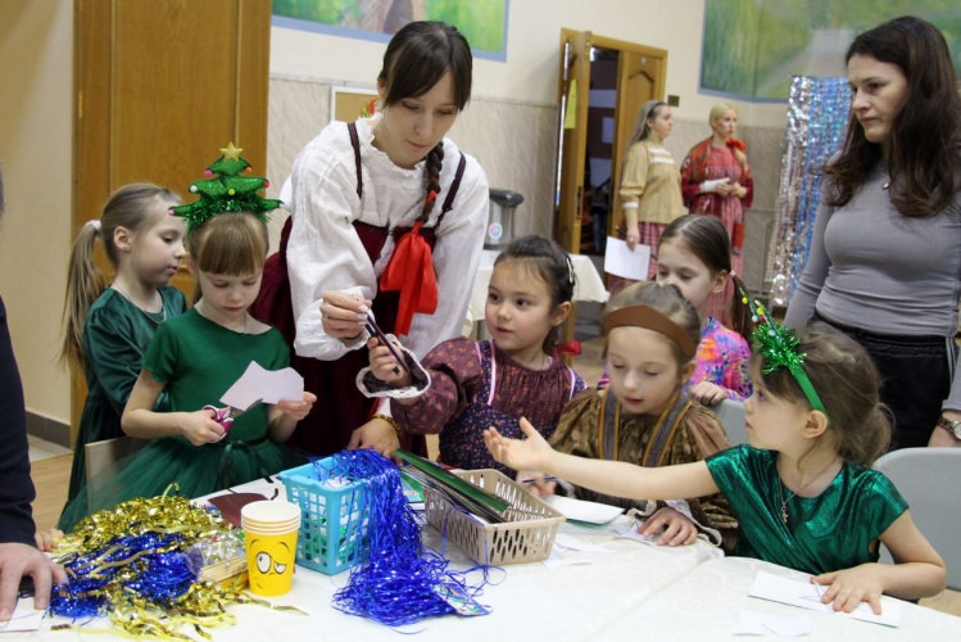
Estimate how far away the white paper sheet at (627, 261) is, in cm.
356.6
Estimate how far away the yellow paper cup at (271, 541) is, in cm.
134.7
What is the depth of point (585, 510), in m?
1.757
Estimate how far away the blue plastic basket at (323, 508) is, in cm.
144.0
